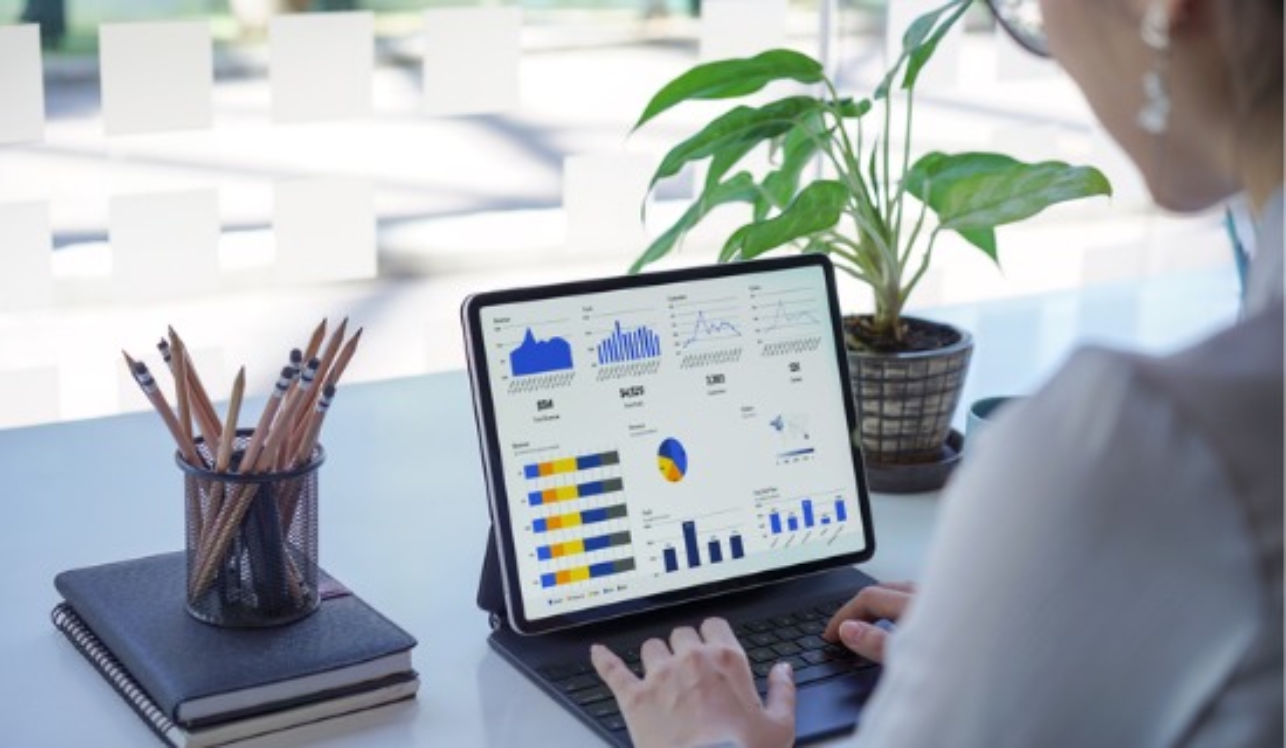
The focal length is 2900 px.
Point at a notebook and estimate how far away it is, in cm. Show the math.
Pixel: (225, 655)
Edge pixels: (57, 622), (412, 674)
Size in pixels = √((412 - 57)² + (674 - 622)²) = 359 px
Physical size ≈ 23.1 cm
Depth = focal length · physical size / size in pixels = 2900 · 23.1 / 359 = 186.6 cm
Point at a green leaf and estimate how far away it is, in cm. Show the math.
Pixel: (997, 190)
Edge pixels: (910, 192), (1109, 185)
Size in pixels = √((1109 - 910)² + (192 - 185)²) = 199 px
Physical size ≈ 15.2 cm
Depth = focal length · physical size / size in pixels = 2900 · 15.2 / 199 = 221.5 cm
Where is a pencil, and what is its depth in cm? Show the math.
Pixel: (244, 489)
Edge pixels: (197, 592), (288, 368)
Size in pixels = √((288 - 197)² + (592 - 368)²) = 242 px
Physical size ≈ 15.8 cm
Depth = focal length · physical size / size in pixels = 2900 · 15.8 / 242 = 189.3 cm
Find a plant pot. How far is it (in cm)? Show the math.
Pixel: (910, 407)
Edge pixels: (899, 492), (922, 321)
Size in pixels = √((922 - 899)² + (492 - 321)²) = 173 px
Physical size ≈ 13.5 cm
Depth = focal length · physical size / size in pixels = 2900 · 13.5 / 173 = 226.3 cm
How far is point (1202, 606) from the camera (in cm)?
134.3
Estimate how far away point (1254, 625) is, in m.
1.336
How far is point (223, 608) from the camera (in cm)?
190.6
